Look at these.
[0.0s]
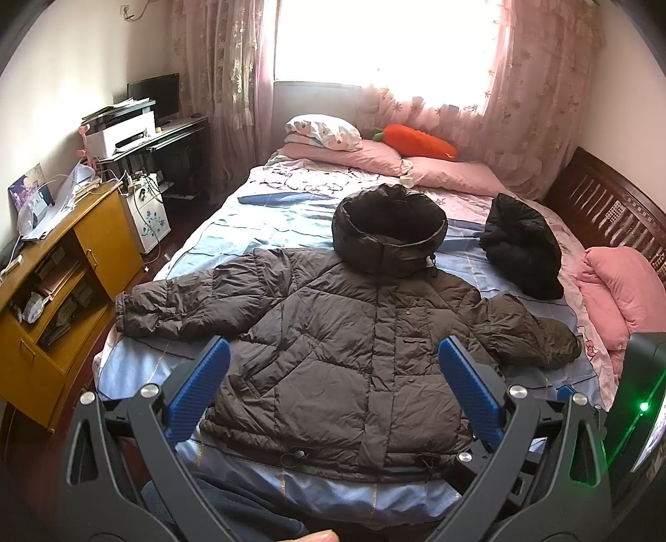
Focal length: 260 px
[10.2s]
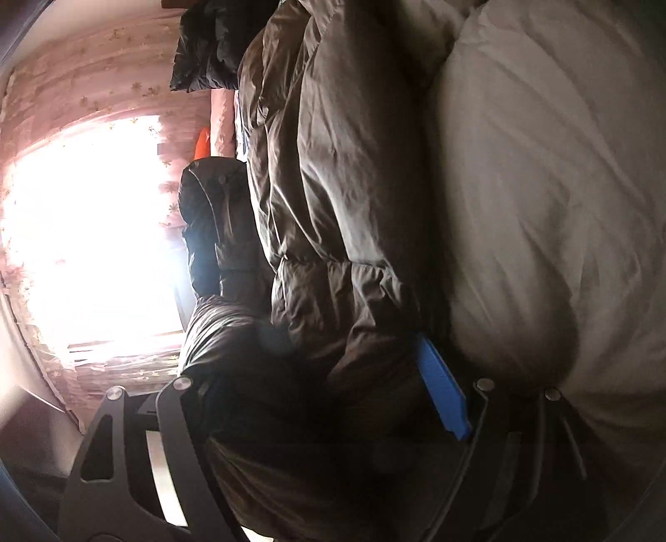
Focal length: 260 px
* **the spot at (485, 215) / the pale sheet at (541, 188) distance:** 2.8 centimeters
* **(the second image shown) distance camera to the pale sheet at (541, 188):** 6.0 centimeters
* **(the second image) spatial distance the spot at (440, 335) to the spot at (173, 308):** 206.8 centimeters
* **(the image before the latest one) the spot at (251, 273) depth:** 62.9 centimeters
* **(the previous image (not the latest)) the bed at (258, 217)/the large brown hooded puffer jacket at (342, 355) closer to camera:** The large brown hooded puffer jacket
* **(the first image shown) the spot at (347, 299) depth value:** 64.4 centimeters
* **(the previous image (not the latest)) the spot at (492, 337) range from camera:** 55.7 centimeters
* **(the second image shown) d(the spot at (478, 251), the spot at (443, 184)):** 3.3 centimeters
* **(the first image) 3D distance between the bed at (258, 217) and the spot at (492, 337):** 89.6 centimeters
